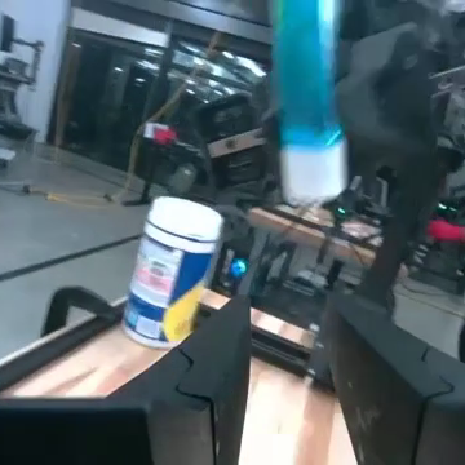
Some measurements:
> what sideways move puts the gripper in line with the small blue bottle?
Right by 1.1 cm
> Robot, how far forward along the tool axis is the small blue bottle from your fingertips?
5.7 cm
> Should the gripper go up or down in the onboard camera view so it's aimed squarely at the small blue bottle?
Up
